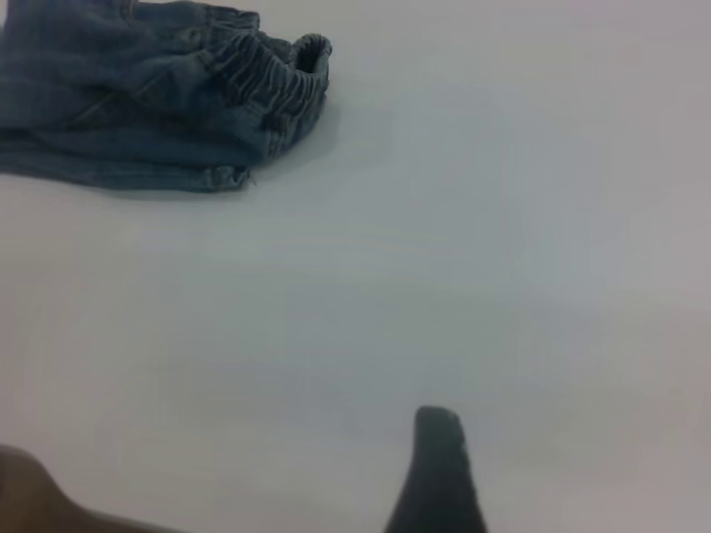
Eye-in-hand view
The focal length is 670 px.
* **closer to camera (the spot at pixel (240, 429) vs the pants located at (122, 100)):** The spot at pixel (240, 429).
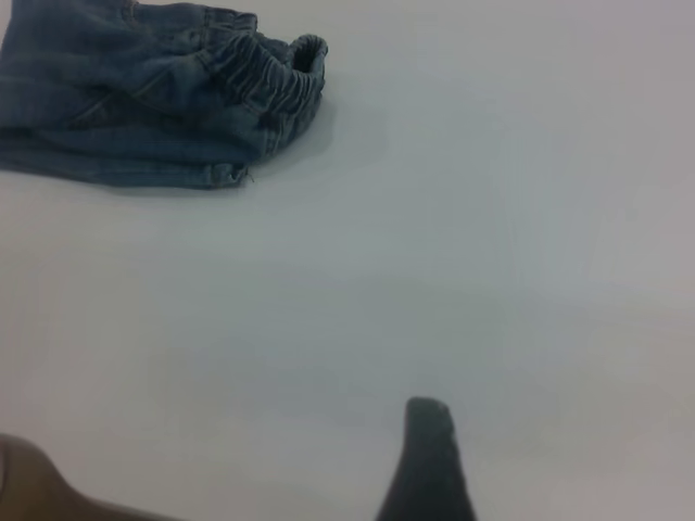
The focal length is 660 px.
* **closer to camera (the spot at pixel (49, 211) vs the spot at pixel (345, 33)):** The spot at pixel (49, 211).
